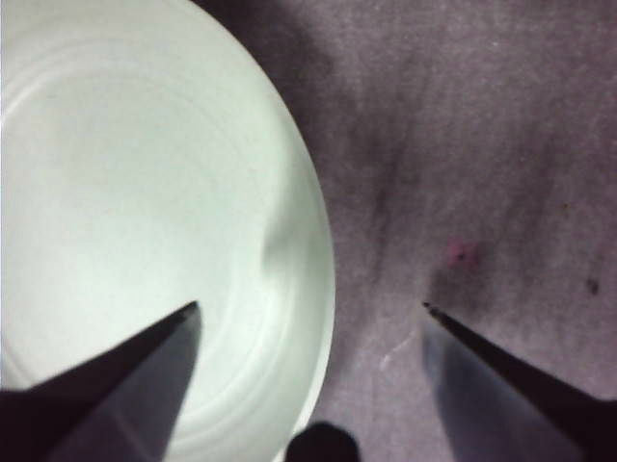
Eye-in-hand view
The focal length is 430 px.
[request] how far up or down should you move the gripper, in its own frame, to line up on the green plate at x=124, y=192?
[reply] 2.3 centimeters up
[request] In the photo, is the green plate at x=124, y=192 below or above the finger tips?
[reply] above
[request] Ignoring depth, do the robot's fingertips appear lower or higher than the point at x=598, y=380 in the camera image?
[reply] higher
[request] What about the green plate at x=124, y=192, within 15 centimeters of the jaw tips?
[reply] yep
